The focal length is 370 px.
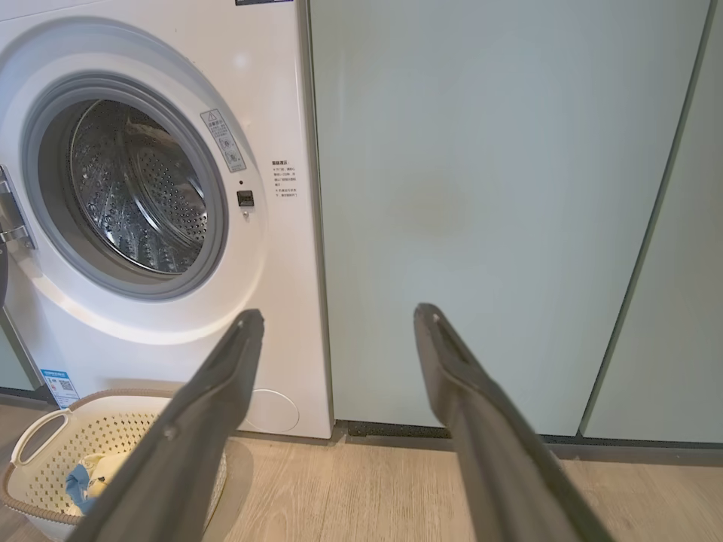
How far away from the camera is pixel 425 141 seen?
445mm

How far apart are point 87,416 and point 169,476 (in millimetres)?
745

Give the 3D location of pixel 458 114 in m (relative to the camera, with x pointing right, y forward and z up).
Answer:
(0.111, 0.430, 0.181)

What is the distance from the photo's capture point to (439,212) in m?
0.481

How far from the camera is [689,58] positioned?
1.285ft

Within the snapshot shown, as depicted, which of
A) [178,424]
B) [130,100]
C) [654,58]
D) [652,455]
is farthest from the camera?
[652,455]

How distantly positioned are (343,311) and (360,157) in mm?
226

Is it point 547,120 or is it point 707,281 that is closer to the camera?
point 547,120

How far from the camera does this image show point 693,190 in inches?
17.70

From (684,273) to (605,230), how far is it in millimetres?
131

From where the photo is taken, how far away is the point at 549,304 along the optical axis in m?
0.529

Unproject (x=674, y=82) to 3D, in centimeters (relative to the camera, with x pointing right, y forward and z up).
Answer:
(34.1, 40.3, 20.5)

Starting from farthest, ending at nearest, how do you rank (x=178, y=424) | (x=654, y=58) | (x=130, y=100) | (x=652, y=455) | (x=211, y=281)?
(x=652, y=455), (x=211, y=281), (x=130, y=100), (x=654, y=58), (x=178, y=424)

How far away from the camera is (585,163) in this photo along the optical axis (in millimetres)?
446

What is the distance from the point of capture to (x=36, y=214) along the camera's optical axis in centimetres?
54.7

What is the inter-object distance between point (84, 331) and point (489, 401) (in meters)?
0.765

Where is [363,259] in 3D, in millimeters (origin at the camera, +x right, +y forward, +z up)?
(3, 518, 16)

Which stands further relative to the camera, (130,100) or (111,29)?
(130,100)

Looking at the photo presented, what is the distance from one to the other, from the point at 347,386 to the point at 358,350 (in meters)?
0.080

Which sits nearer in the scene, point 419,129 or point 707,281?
point 419,129

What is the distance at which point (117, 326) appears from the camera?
2.065 ft

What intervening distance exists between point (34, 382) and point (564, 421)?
1.028m

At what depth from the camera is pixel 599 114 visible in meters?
0.422
